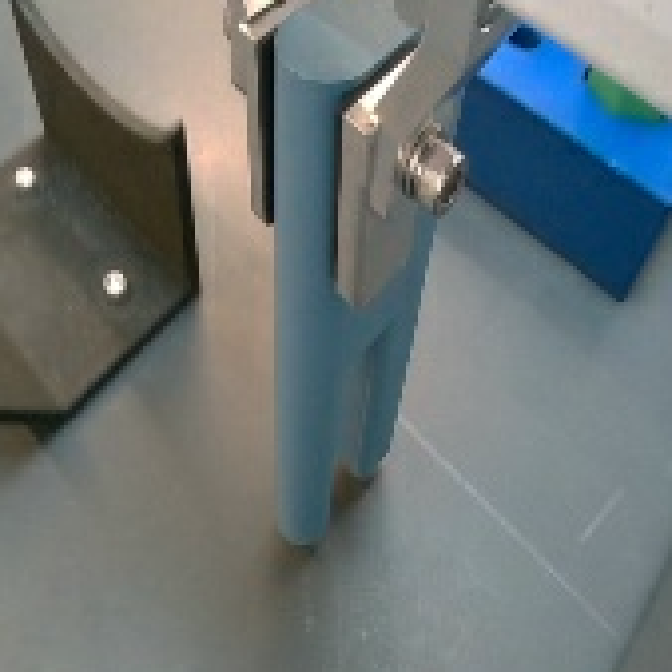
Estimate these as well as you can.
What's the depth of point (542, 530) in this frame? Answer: 25.3 cm
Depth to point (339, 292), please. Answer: 15.3 cm
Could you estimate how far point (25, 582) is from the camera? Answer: 22.5 cm
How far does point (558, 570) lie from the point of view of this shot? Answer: 24.6 cm
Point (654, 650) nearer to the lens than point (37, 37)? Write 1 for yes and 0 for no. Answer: 1
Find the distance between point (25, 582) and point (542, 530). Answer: 20.2 cm
